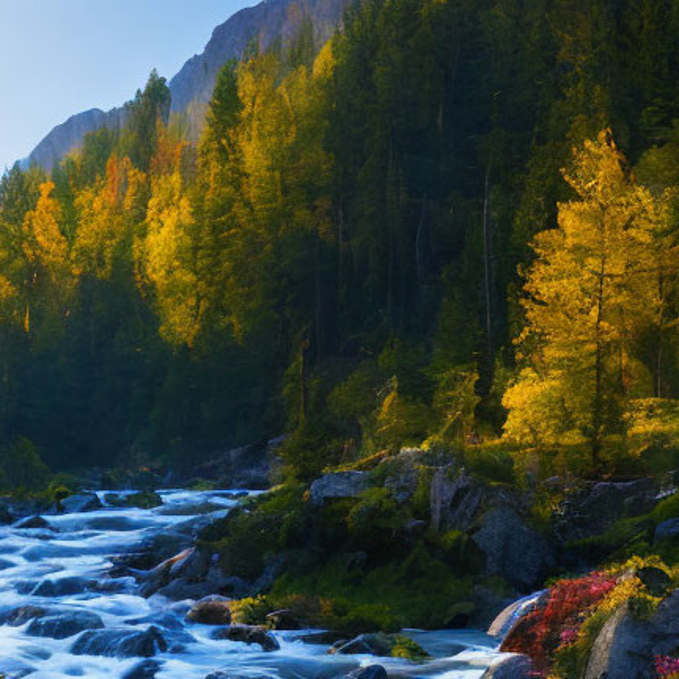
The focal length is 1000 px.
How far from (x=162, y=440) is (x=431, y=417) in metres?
37.5

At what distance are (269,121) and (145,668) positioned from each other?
57.1 meters

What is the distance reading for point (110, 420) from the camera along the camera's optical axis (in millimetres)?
81218

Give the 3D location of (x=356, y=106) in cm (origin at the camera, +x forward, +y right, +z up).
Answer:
(7266, 125, 1696)

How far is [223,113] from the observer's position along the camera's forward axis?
77033 mm

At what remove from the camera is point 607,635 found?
44.1 feet

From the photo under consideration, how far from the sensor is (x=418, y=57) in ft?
233

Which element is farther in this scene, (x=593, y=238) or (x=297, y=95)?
(x=297, y=95)

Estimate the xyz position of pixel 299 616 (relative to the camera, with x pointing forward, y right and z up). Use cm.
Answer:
(2451, -95, -676)

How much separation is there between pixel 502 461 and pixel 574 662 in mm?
15726

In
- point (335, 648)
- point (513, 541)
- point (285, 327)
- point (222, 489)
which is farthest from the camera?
point (285, 327)

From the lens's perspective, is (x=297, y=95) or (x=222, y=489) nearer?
(x=222, y=489)

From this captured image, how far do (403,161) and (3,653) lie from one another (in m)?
52.5

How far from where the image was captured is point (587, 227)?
27.9 metres

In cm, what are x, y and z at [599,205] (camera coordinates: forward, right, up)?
(2783, 740, 383)

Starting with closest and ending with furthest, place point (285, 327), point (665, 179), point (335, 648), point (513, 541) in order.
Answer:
point (335, 648), point (513, 541), point (665, 179), point (285, 327)

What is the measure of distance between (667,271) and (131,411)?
56322mm

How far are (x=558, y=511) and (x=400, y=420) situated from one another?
1442cm

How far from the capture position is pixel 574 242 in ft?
92.3

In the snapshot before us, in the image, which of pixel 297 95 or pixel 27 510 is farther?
pixel 297 95

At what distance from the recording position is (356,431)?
54.6 metres

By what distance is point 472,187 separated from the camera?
68.3 meters

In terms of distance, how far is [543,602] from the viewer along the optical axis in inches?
686
